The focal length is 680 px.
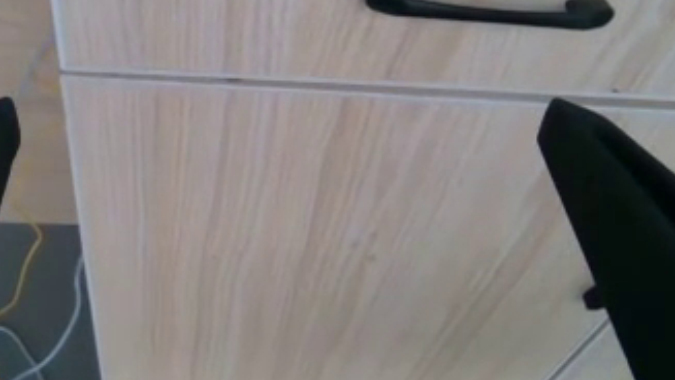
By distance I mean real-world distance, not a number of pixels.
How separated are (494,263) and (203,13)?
30.5 cm

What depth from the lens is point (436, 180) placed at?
455 mm

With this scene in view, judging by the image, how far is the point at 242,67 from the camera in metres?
0.365

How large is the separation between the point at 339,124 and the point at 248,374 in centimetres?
33.9

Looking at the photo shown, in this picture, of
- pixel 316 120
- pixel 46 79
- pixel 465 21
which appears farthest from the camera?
pixel 46 79

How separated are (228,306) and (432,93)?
0.851 ft

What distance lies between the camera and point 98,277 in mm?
514

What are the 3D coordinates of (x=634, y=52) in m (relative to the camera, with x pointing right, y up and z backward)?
(0.153, 0.072, -0.389)

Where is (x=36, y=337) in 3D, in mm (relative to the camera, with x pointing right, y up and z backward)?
(-510, -253, -1144)

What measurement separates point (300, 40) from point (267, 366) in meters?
0.377

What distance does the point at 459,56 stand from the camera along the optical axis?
0.375 m

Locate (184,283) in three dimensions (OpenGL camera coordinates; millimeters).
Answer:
(-116, -72, -527)

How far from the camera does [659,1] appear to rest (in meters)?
0.364

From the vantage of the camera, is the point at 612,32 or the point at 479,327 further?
the point at 479,327

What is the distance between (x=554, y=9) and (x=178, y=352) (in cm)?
42.6

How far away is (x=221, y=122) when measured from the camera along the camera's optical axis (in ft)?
1.295

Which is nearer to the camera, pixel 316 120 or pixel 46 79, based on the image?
pixel 316 120

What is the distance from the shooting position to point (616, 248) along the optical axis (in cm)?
11.2

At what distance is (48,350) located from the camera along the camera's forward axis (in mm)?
1137

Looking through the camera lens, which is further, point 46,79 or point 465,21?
point 46,79

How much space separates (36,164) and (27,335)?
0.292 metres

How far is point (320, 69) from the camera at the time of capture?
0.371m

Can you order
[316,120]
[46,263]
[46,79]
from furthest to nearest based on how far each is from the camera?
[46,263] > [46,79] > [316,120]
